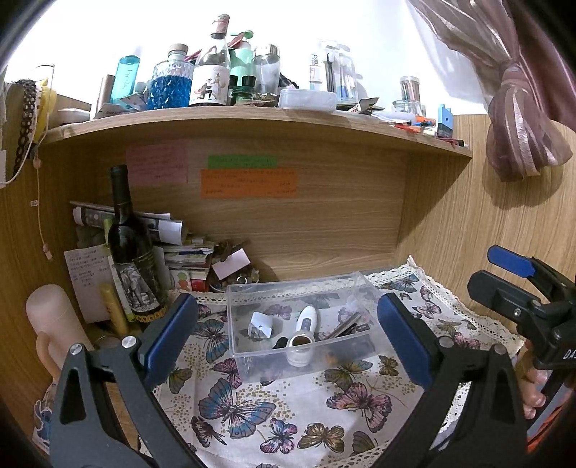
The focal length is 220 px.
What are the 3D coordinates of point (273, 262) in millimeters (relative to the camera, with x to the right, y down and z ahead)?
(-35, 71, 526)

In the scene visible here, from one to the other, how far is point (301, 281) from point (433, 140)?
343mm

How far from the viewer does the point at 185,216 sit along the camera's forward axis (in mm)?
440

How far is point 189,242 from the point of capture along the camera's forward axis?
400 millimetres

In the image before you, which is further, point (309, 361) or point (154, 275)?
point (154, 275)

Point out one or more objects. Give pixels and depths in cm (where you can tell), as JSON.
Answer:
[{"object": "pink bottle", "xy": [54, 324]}, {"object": "butterfly cloth", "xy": [288, 413], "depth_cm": 21.0}, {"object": "clear plastic box", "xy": [300, 325]}]

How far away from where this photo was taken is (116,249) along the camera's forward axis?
0.243 metres

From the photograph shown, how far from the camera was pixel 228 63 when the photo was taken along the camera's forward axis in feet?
0.750

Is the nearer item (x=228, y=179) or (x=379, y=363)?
(x=379, y=363)

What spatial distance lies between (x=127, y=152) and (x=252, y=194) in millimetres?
300

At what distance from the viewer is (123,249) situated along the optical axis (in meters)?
0.247

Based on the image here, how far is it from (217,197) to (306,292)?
0.874 ft

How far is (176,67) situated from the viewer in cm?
20.6

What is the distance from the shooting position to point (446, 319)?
359 millimetres

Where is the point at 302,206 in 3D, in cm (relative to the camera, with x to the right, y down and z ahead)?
(3.3, -6.0, 50.1)

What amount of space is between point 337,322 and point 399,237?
0.347 m

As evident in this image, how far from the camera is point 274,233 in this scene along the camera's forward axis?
1.654 feet

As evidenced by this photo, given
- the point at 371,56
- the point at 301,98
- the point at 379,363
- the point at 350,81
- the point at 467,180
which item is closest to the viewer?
the point at 301,98
